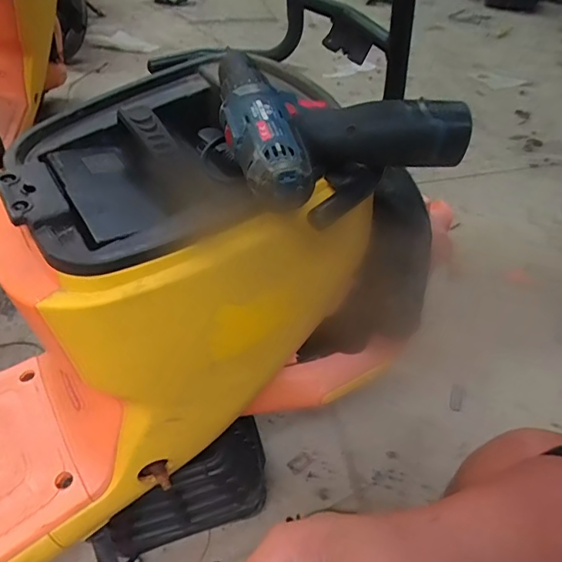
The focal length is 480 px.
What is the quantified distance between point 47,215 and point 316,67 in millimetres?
337

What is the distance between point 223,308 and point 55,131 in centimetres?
26.2

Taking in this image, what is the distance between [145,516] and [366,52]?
0.69 meters

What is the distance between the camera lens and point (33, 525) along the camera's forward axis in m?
0.55

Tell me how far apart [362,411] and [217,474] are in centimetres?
39.3

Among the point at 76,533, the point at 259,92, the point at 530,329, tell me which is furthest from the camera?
the point at 530,329

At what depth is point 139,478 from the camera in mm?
598

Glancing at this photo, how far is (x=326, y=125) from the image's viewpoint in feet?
1.27

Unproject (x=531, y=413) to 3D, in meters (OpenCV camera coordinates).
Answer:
(0.580, 0.306, 1.106)

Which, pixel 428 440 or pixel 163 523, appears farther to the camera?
pixel 428 440

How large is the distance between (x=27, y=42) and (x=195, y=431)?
1390 mm

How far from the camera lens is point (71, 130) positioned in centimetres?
49.6

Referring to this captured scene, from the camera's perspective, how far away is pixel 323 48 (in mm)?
513

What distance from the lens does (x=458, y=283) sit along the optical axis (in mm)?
1499

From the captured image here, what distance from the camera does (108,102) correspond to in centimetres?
52.3

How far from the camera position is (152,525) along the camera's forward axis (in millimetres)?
727

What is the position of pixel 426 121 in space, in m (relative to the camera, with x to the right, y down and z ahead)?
(0.115, -0.127, 0.379)

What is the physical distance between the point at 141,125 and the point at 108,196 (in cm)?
7.4

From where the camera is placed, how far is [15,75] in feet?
4.74

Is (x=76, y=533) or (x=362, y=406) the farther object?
(x=362, y=406)

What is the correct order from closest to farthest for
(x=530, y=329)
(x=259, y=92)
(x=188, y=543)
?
(x=259, y=92) < (x=188, y=543) < (x=530, y=329)

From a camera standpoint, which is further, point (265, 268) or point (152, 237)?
point (265, 268)

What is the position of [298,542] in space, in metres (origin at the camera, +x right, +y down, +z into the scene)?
(0.007, 0.110, 0.202)
